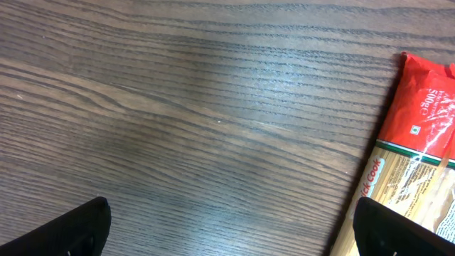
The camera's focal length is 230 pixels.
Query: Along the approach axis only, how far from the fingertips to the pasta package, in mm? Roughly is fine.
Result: Roughly 63 mm
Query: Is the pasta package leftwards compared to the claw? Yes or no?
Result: No
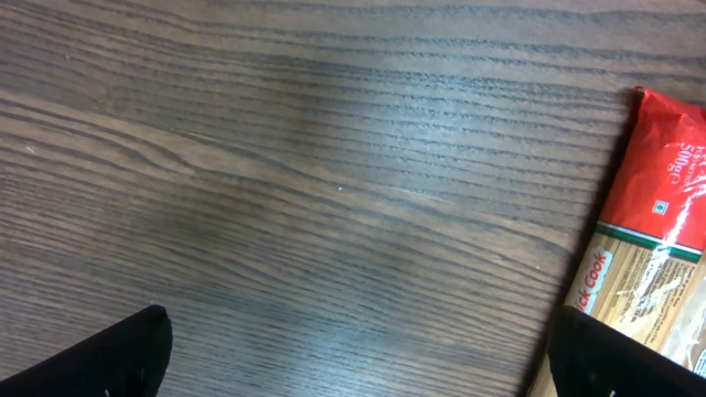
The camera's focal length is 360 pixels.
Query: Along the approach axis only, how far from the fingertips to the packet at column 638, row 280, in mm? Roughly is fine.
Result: Roughly 62 mm
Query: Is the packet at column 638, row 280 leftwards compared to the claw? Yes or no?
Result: No
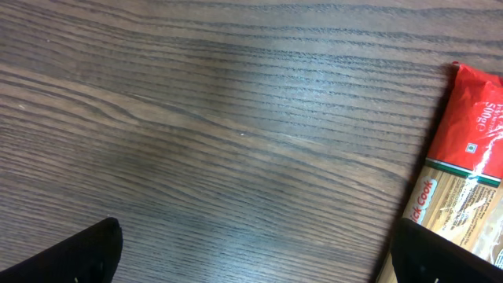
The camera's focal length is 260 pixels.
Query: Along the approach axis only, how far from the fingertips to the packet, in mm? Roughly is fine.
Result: Roughly 53 mm
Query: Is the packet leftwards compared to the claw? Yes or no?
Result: No
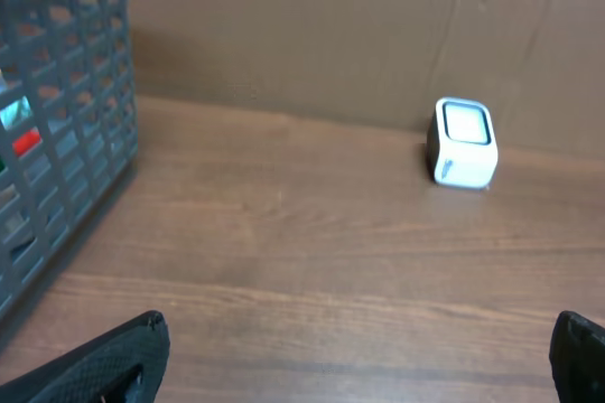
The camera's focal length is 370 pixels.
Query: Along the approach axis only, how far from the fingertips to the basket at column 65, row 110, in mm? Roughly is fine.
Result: Roughly 221 mm
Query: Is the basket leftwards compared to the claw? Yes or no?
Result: Yes
